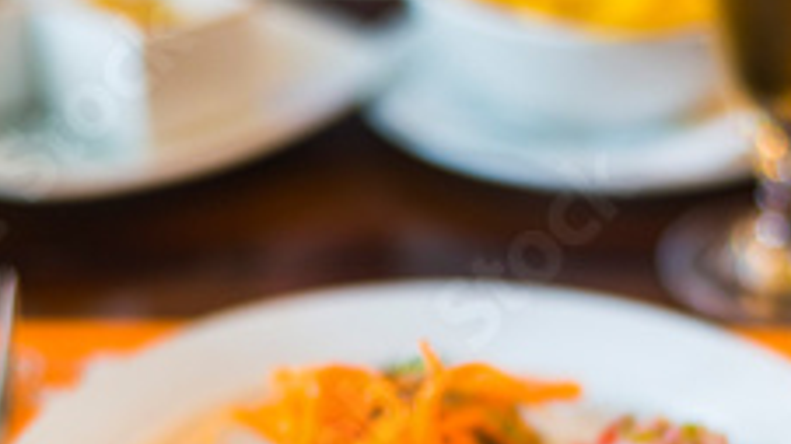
How much does the white bowl near [558, 61] measure along its longest side? Answer in cm. Tell me briefly.
Best guess, 11.3 cm.

Can you measure the white bowl near [558, 61] to the white saucer near [47, 152]? Answer in cm. Tell me briefly.
About 19.4 cm, straight-line.

From this vantage point, how far off is the white bowl near [558, 61]? Answer in cm. Tell me briefly.
Somewhere near 100.9 cm.

